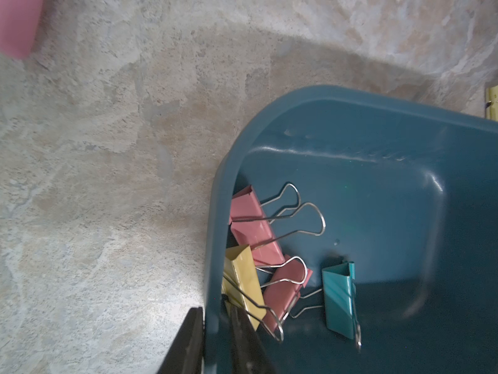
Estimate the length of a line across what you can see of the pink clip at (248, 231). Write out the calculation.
Physical size ≈ 2.5 cm
Edge pixels: (235, 238), (269, 222)
Apparent size = √((269 − 235)² + (238 − 222)²) = 38 px
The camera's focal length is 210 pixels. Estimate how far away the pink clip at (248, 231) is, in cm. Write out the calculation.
Depth = focal length × physical size ÷ apparent size = 210 × 2.5 ÷ 38 = 13.8 cm
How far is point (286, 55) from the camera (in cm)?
14.2
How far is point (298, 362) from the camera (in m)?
0.144
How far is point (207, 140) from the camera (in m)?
0.137
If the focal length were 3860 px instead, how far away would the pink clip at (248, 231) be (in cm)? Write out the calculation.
Depth = focal length × physical size ÷ apparent size = 3860 × 2.5 ÷ 38 = 253.9 cm
